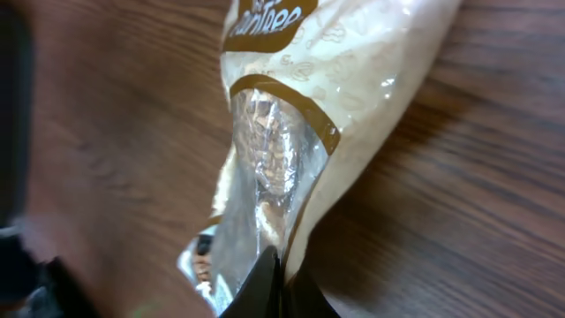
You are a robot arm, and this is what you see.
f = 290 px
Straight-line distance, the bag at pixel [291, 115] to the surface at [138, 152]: 21.9 centimetres.
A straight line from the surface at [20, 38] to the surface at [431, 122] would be 48.9 centimetres long.
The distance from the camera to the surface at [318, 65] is 9.3 centimetres.
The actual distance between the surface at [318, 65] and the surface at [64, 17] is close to 35.7 centimetres.
